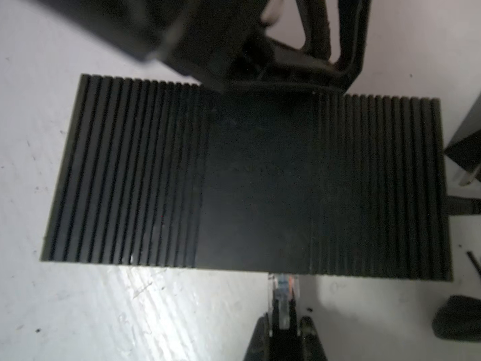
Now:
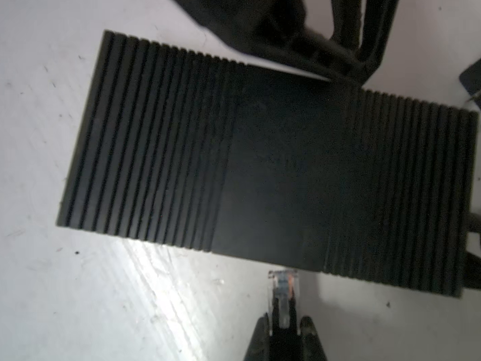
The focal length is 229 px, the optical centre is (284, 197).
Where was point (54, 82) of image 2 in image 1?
[34, 155]
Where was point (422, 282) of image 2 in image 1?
moved
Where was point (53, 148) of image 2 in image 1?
[26, 221]
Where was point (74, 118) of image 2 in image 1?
[50, 191]
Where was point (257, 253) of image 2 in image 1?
moved
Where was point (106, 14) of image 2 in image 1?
hidden
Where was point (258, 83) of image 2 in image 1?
moved
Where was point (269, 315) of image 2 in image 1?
on the gripper
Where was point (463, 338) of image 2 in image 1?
out of view
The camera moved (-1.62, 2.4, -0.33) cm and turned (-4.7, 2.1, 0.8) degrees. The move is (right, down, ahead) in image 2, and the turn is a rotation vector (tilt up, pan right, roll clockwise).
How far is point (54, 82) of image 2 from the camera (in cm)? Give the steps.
Same point in image 1: (34, 155)
Lens distortion: small, but non-square pixels can throw off triangulation
Depth by eye ~ 10.4 cm
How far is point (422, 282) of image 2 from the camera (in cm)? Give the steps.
Same point in image 1: it moved, so can't triangulate
Depth by eye ~ 8.1 cm
